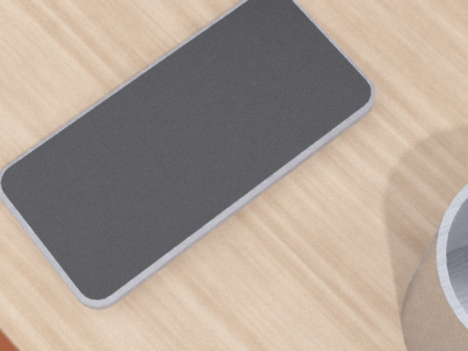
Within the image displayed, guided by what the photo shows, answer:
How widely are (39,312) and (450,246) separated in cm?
15.5

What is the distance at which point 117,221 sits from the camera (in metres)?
0.44

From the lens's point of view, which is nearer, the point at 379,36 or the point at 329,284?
the point at 329,284

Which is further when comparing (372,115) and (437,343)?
(372,115)

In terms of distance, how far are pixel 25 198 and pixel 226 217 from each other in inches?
3.00

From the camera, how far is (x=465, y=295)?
0.43 meters

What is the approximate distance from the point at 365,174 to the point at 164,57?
92 millimetres

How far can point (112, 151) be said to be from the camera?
44.9 centimetres

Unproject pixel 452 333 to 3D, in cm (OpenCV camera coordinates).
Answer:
(6.8, 4.9, 36.6)

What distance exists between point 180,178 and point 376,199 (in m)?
0.08

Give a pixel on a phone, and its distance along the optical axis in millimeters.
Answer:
(183, 147), 450 millimeters

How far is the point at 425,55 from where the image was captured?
474mm

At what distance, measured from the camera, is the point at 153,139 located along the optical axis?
17.76 inches

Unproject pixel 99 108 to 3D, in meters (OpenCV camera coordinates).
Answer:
(-0.053, -0.026, 0.456)

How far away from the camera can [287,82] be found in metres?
0.46

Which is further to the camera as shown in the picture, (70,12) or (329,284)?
(70,12)

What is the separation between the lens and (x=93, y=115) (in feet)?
1.49

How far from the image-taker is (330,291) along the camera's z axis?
43.7cm
